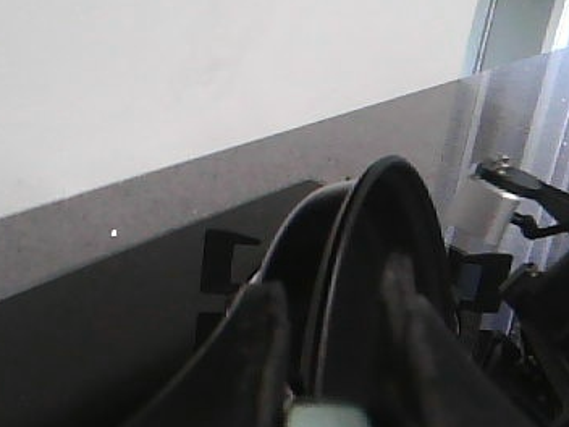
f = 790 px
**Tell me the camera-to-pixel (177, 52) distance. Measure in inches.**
The estimated depth of pixel (177, 52) from the camera is 28.4 inches.

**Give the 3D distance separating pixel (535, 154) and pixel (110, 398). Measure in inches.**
Taking depth into account, pixel (535, 154) and pixel (110, 398) are 25.2 inches apart.

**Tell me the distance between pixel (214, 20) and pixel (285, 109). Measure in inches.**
Going straight from pixel (214, 20) to pixel (285, 109) covers 6.5 inches.

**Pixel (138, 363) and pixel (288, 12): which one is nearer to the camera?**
Of pixel (138, 363) and pixel (288, 12), the lower depth value goes to pixel (138, 363).

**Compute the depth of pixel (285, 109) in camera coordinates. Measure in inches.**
Pixel (285, 109) is at a depth of 34.5 inches.

